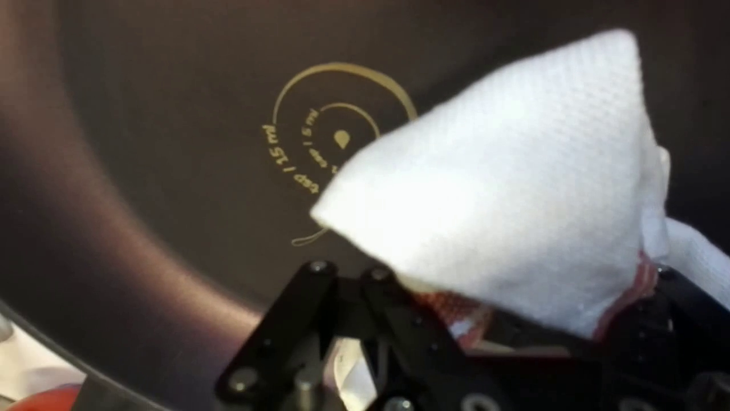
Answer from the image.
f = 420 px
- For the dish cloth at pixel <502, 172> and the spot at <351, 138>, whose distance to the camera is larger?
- the spot at <351, 138>
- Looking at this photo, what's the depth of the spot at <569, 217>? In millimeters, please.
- 108 mm
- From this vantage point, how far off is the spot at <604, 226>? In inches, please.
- 4.2 in
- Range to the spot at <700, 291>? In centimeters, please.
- 11.4 cm
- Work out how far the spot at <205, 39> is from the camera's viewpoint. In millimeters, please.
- 158 mm
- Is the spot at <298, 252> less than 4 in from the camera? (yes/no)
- no
